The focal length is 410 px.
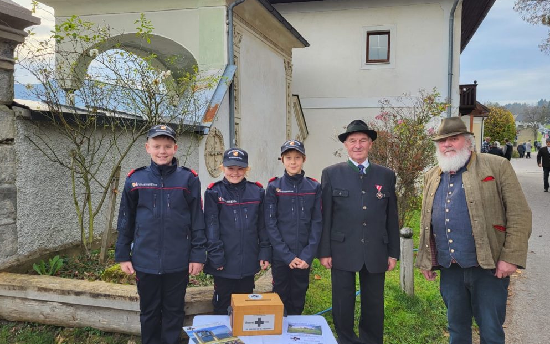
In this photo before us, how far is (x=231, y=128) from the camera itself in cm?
819

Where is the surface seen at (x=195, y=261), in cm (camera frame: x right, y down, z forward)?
(-62, 70, 320)

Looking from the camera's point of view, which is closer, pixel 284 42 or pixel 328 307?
pixel 328 307

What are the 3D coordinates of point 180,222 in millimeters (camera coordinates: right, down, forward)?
(-729, 392, 3160)

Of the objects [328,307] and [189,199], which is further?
[328,307]

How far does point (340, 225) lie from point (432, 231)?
71 cm

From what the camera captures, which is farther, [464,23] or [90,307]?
[464,23]

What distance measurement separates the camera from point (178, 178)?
319cm

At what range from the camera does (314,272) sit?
5571 millimetres

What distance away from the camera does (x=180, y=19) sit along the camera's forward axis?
798 centimetres

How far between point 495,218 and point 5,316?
4.14m

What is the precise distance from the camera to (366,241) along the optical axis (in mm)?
3321

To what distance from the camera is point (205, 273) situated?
4492mm

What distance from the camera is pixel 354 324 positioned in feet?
13.5

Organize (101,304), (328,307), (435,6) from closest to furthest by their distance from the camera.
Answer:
(101,304) < (328,307) < (435,6)

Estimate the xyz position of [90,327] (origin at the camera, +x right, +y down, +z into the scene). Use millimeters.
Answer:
(-1594, 1345, 3563)

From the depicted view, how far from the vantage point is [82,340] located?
11.5 ft

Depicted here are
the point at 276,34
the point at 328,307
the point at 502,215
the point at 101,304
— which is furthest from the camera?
the point at 276,34

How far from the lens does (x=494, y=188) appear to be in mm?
2895

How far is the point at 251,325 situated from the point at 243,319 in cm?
6

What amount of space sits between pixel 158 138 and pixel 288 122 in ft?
31.3

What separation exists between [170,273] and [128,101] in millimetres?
2957

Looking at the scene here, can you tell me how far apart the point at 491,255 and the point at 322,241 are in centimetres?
123
